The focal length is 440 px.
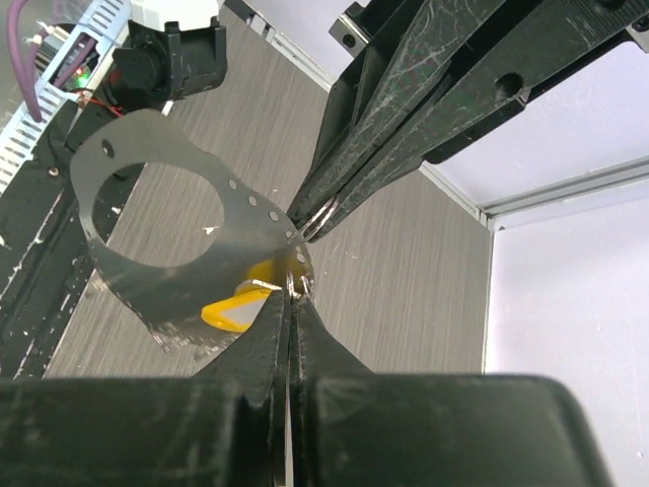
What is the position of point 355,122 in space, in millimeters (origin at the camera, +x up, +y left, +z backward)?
(43, -11, -156)

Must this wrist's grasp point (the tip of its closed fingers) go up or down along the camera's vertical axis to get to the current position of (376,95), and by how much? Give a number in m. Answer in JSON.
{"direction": "up", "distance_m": 0.068}

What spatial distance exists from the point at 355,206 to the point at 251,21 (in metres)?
0.621

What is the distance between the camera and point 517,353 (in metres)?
0.849

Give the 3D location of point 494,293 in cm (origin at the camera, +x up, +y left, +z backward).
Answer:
(-10.5, -35.4, -93.7)

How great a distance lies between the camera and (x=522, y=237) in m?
0.964

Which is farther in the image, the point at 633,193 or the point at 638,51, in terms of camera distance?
the point at 633,193

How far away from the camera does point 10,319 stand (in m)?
0.373

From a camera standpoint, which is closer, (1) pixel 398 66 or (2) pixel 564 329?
(1) pixel 398 66

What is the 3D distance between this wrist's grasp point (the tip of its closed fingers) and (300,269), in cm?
1.2

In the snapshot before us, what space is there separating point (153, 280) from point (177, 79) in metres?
0.275

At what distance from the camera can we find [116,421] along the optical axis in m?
0.032

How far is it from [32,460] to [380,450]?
2.5cm

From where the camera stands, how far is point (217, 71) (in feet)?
1.380

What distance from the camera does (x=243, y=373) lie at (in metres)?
0.079

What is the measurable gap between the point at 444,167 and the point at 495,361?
414 millimetres

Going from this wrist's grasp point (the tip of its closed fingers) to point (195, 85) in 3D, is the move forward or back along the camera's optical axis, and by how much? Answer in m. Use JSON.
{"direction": "forward", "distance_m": 0.261}

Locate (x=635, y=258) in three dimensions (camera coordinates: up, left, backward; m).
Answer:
(-0.026, -0.537, -0.785)

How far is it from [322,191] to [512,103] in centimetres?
8.0

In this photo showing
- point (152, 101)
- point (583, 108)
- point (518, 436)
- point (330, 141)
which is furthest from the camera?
point (583, 108)

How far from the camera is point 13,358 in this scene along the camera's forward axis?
36.9 centimetres

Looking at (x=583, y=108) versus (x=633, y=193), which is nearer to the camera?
(x=583, y=108)

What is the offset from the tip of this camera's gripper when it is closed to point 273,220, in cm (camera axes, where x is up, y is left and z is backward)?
(2.8, 0.6, -0.3)

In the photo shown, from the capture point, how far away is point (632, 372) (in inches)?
27.83

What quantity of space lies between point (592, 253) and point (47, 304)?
880mm

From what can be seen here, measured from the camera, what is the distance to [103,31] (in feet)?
1.589

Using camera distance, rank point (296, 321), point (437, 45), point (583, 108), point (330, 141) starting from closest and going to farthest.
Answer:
point (296, 321), point (437, 45), point (330, 141), point (583, 108)
